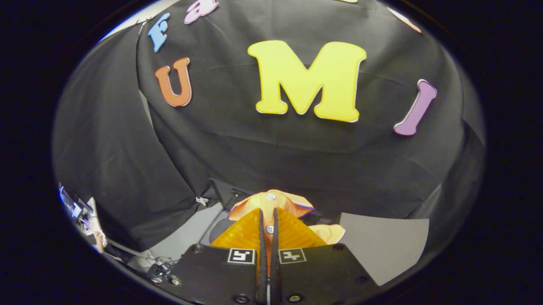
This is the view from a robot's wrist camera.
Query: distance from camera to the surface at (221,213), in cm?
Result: roughly 53.7 cm
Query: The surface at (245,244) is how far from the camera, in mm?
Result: roughly 79 mm
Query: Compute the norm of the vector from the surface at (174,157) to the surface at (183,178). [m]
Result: roughly 0.271 m
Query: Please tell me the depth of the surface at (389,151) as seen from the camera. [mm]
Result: roughly 450 mm
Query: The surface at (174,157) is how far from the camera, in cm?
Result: roughly 102.1 cm
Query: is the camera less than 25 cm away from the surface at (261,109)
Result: no
